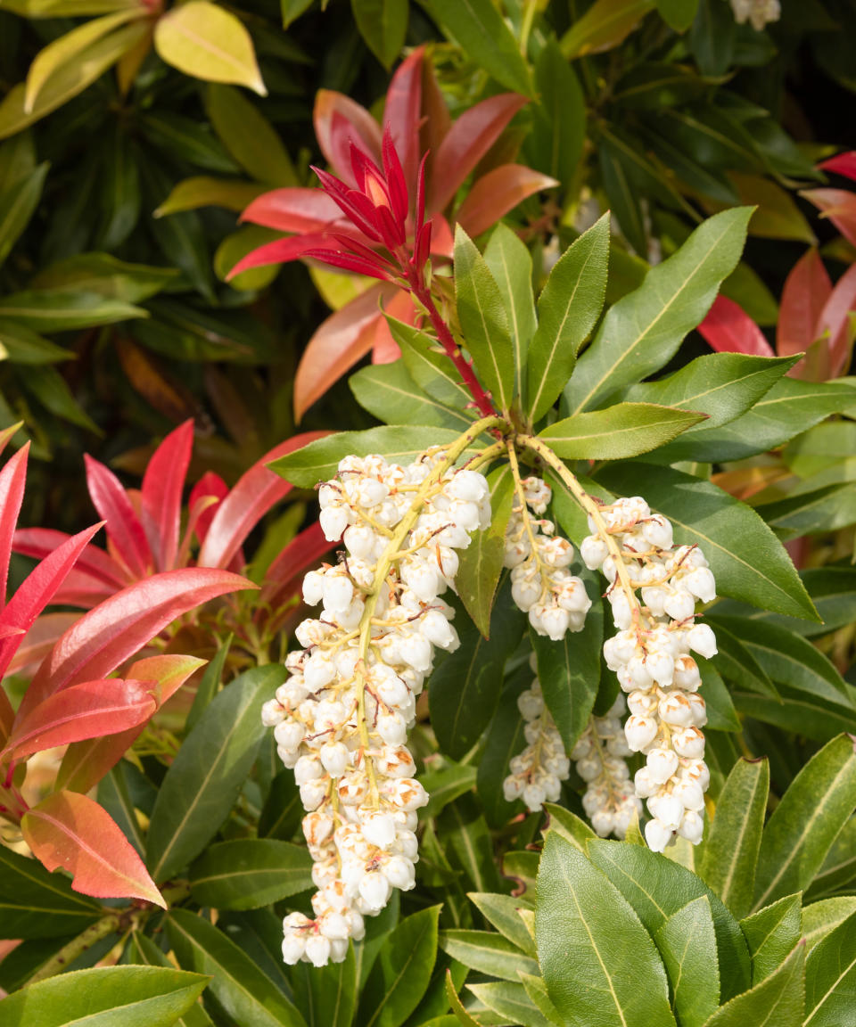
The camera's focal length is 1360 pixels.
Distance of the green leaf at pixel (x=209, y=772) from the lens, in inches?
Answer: Approximately 12.8 inches.
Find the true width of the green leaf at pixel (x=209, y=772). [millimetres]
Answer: I'd say 17 millimetres.
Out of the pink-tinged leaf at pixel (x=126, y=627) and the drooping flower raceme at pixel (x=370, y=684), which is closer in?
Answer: The drooping flower raceme is the nearer one.
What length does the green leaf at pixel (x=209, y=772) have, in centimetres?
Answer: Around 5.8 centimetres, longest side.
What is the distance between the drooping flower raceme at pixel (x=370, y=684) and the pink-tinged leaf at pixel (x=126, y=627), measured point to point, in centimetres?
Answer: Roughly 7.1 centimetres.
